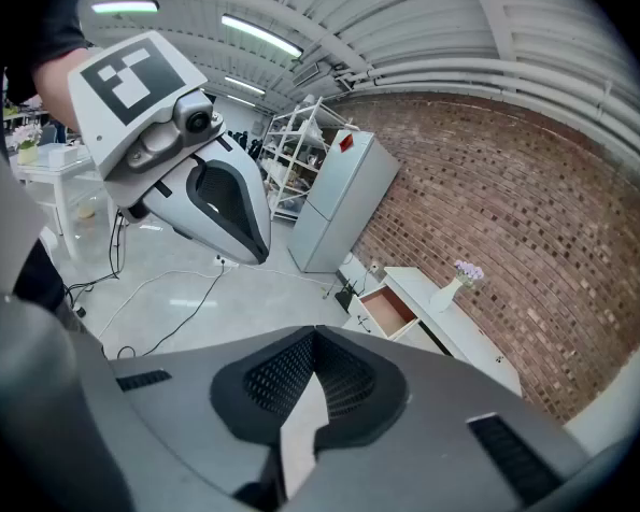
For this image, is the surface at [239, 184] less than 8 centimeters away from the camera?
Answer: No
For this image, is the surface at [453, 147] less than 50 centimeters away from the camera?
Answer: No
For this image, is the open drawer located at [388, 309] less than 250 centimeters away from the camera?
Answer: Yes
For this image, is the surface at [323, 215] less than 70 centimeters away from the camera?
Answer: No
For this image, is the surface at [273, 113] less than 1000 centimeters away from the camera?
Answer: Yes
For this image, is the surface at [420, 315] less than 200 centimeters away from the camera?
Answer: Yes
